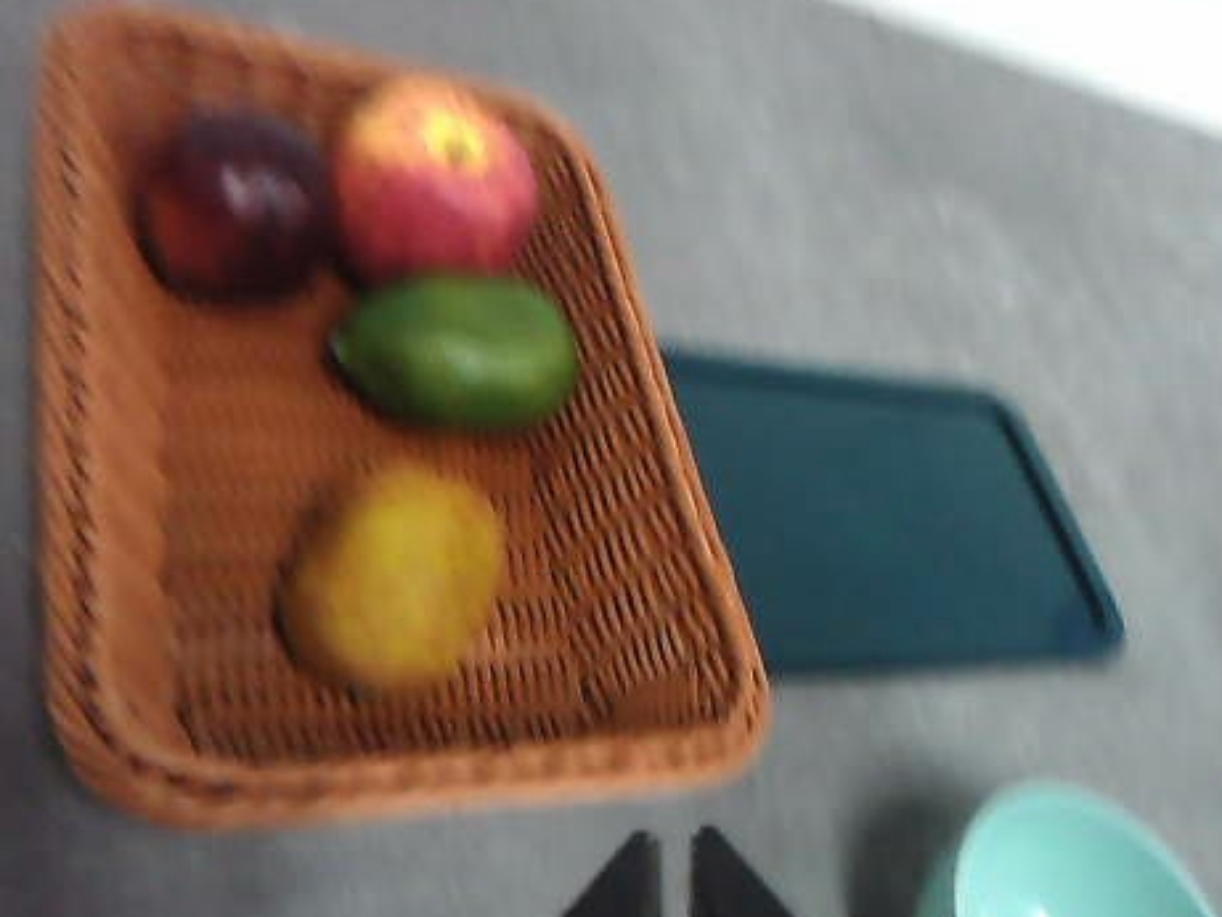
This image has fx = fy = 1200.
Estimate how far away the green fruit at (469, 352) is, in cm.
39.8
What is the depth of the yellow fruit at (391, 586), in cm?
36.3
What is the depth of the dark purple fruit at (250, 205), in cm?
36.7
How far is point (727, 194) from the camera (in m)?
0.625
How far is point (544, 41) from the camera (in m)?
0.622
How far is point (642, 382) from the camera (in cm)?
42.0
